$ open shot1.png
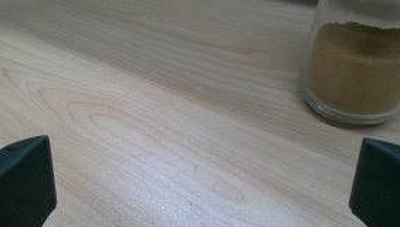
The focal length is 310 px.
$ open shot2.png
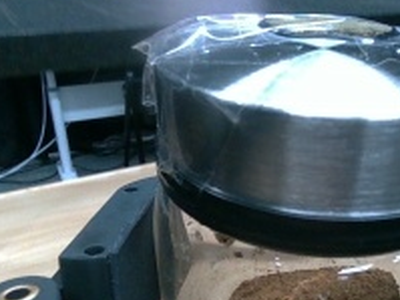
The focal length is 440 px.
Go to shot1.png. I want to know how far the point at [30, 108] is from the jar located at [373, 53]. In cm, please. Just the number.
22.1
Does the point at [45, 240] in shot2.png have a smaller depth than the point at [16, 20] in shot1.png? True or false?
False.
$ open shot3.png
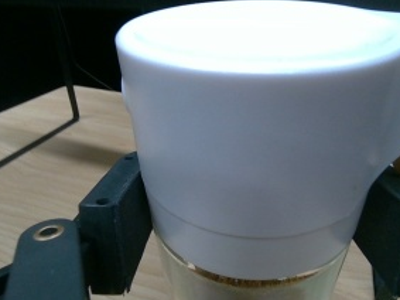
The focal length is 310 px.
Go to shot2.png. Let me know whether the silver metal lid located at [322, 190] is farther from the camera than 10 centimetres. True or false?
False.
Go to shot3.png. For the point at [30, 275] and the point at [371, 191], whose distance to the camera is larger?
point at [371, 191]
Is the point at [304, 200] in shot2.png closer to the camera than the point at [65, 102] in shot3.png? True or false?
True.
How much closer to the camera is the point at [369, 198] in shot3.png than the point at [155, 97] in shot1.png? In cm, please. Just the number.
14.9
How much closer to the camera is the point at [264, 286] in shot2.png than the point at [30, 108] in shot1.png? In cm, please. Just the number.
14.5
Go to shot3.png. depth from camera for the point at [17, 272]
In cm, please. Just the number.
5.7
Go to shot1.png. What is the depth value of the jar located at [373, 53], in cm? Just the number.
17.7
